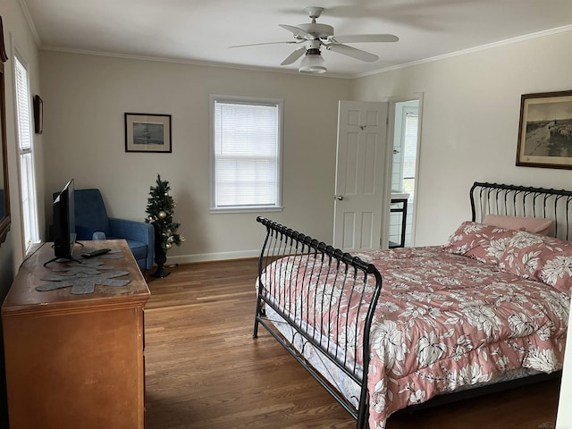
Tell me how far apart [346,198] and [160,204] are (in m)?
2.20

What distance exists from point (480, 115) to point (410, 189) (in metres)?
2.69

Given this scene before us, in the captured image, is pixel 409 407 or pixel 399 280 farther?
pixel 399 280

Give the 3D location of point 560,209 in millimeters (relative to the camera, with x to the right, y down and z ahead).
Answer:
(2254, -40, 3674)

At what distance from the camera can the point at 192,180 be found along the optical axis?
567 centimetres

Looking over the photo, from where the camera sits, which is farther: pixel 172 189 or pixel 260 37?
pixel 172 189

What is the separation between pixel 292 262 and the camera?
3.35 m

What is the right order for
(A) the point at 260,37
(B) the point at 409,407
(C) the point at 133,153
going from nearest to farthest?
(B) the point at 409,407, (A) the point at 260,37, (C) the point at 133,153

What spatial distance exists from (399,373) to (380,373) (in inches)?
5.1

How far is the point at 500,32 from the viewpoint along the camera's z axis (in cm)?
382

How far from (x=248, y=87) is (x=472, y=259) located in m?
3.56

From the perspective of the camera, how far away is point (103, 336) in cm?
179

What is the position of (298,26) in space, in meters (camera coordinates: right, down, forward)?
(0.09, -1.36, 3.25)

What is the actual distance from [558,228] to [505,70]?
4.96 feet

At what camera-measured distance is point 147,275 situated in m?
5.08

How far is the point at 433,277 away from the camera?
3160 mm

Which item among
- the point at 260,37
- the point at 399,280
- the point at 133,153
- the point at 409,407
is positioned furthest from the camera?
the point at 133,153

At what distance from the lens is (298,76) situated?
19.9ft

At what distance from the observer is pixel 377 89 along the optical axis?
582cm

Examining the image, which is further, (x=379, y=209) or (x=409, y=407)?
(x=379, y=209)

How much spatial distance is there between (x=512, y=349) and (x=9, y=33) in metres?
3.44

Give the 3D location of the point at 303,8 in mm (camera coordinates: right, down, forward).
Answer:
(126, -1490, 3240)

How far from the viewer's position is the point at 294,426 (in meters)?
2.48
